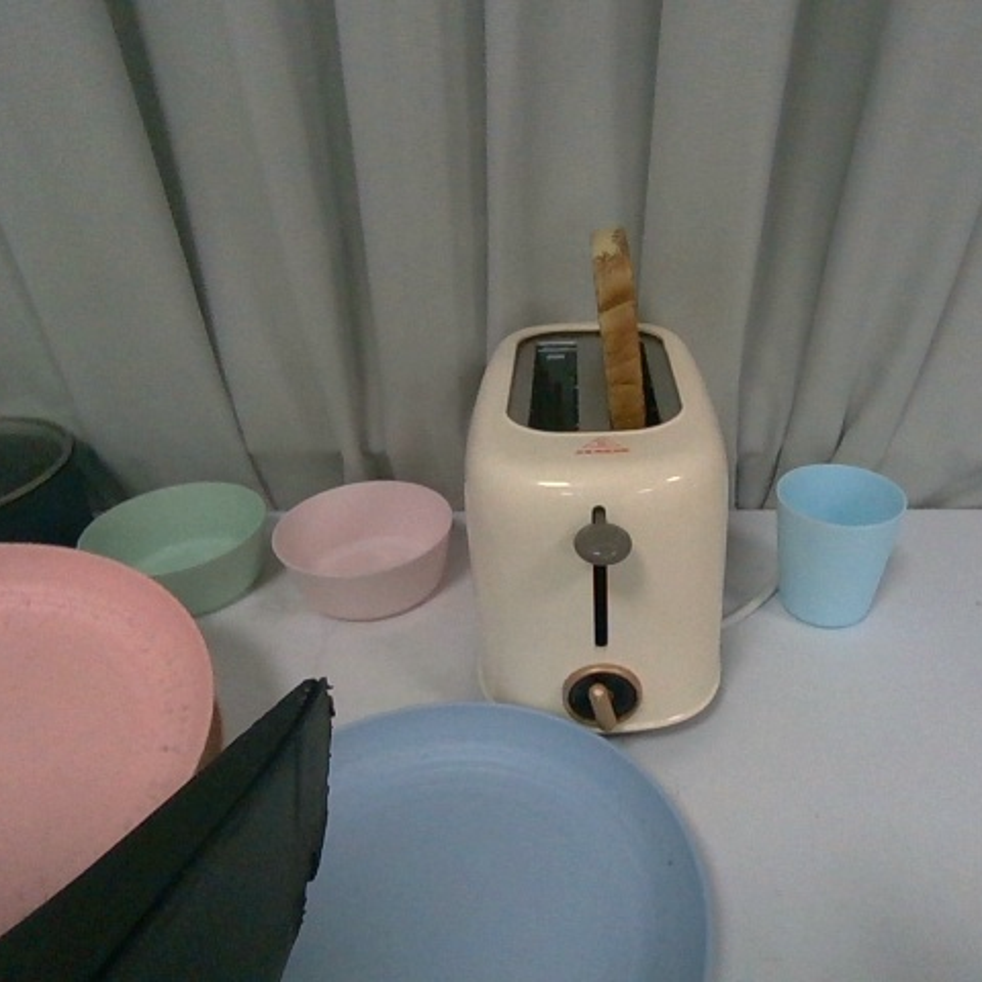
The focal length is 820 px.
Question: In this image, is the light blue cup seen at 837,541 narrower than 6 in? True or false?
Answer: True

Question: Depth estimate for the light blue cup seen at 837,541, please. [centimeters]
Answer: 46.9 cm

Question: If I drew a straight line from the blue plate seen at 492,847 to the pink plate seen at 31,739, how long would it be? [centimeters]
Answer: 23.1 cm

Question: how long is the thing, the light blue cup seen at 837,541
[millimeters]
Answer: 102 mm

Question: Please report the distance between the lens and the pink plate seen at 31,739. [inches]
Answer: 15.4 in

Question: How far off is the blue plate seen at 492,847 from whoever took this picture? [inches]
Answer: 14.7 in

